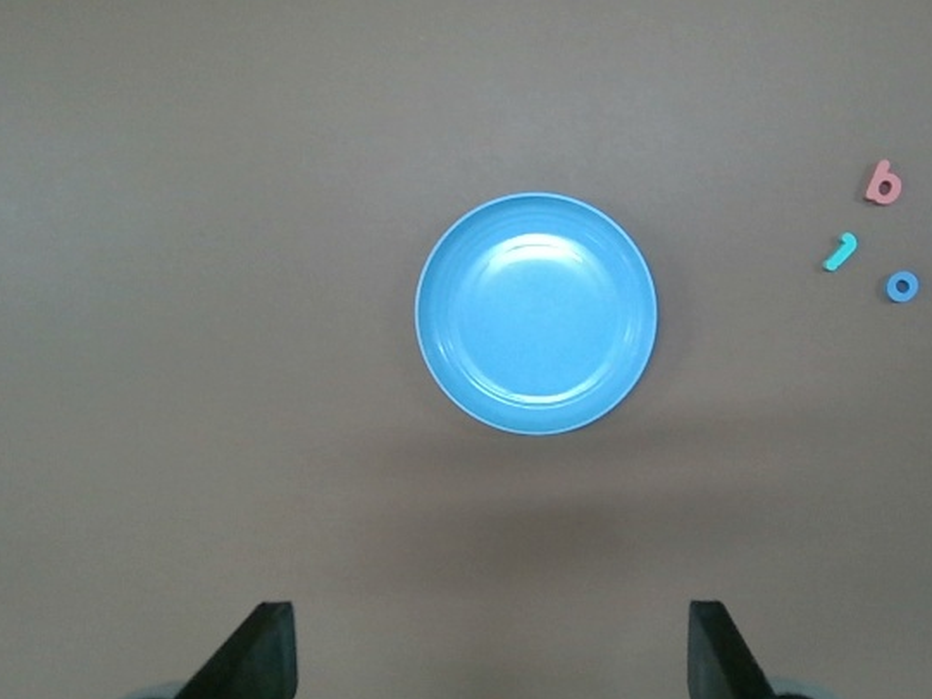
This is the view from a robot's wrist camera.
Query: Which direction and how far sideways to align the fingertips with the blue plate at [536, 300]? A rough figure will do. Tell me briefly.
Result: About 1 centimetre to the right.
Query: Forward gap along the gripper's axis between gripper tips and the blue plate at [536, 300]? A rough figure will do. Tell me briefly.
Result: 40 centimetres.
